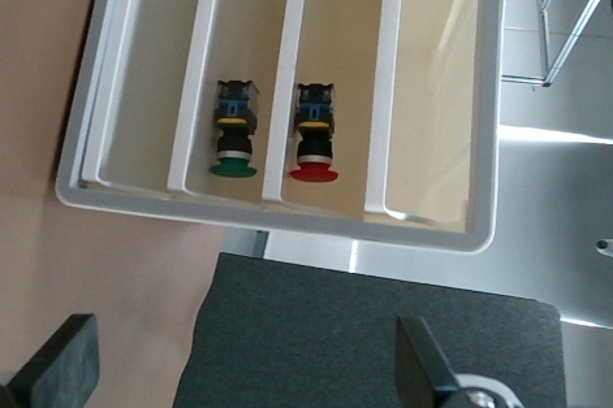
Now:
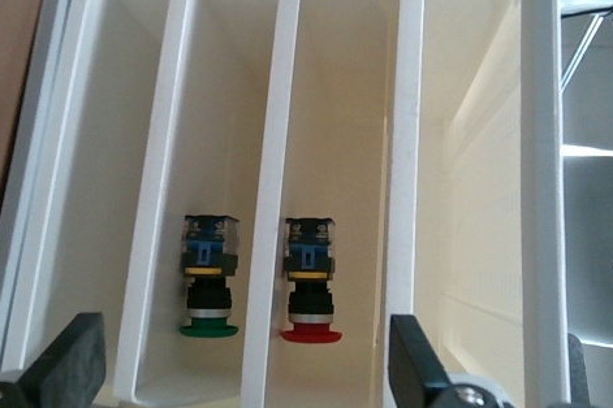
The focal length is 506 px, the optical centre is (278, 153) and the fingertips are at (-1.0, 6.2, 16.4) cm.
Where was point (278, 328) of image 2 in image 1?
[289, 169]
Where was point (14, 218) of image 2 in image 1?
[92, 67]
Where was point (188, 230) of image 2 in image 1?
[220, 92]
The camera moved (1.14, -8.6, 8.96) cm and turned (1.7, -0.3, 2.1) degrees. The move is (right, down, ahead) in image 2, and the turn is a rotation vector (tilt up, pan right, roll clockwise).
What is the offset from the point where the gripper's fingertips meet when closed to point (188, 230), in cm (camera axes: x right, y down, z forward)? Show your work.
Same point in image 1: (220, 92)
Lens distortion: small
Without the rotation = (220, 92) rotated by (-1.7, 0.3, -2.1) degrees = (221, 109)
Disparity in y = 109 - 230 = -121 px
Pixels from centre = 109 - 153 = -44 px
Depth = (focal length · move down - pixels from centre · move ahead) / disparity = (506 · (-8.6) - (-44) · 8.96) / (-121) = (-4351.6 - (-394.24)) / (-121) = -3957.36 / (-121) = 32.7 cm
Right of the camera = (x - centre x) · depth / focal length = (188 - 278) · 32.7 / 506 = -5.8 cm
Down from the camera = (y - centre y) · depth / focal length = (230 - 153) · 32.7 / 506 = 5.0 cm
From the fingertips = (right, down, depth) - fingertips = (-5.8, 5.0, 32.7) - (-1.0, 6.2, 16.4) = (-4.8, -1.2, 16.3) cm
Between the fingers? no
